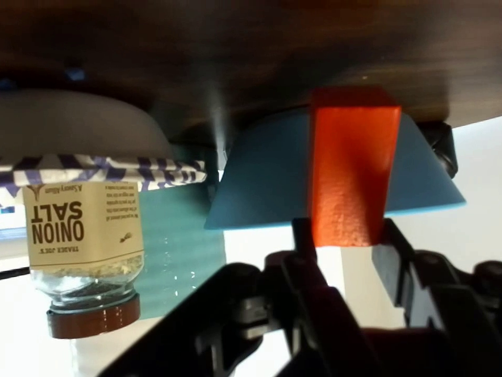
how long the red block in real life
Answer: 0.063 m
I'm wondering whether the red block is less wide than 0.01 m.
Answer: no
